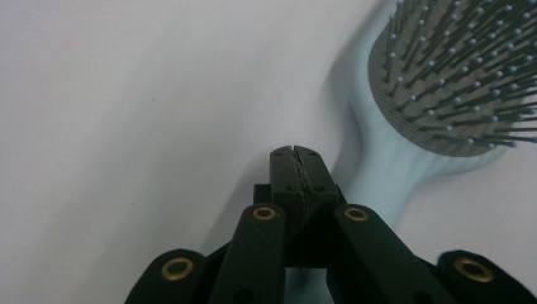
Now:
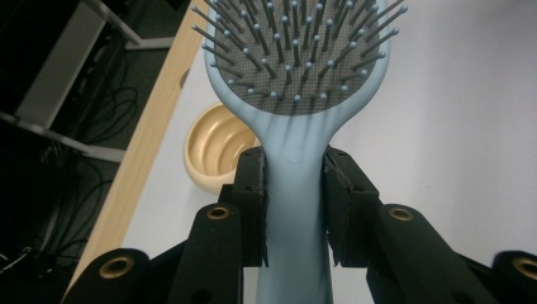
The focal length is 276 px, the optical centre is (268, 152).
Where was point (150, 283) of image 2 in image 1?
on the gripper
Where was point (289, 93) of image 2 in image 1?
moved
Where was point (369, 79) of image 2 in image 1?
moved
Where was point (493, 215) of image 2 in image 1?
out of view
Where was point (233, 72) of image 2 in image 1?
moved
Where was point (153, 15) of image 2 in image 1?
out of view
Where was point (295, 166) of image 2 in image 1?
moved
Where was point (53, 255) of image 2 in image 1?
out of view
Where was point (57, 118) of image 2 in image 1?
out of view
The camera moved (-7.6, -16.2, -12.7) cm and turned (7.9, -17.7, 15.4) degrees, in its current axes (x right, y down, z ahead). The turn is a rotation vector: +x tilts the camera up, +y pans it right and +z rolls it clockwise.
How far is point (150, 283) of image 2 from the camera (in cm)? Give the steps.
Same point in image 1: it moves with the camera, so can't triangulate
Estimated depth ≈ 6.1 cm
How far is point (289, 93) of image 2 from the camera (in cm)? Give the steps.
Same point in image 1: it moved, so can't triangulate
Estimated depth ≈ 9.2 cm
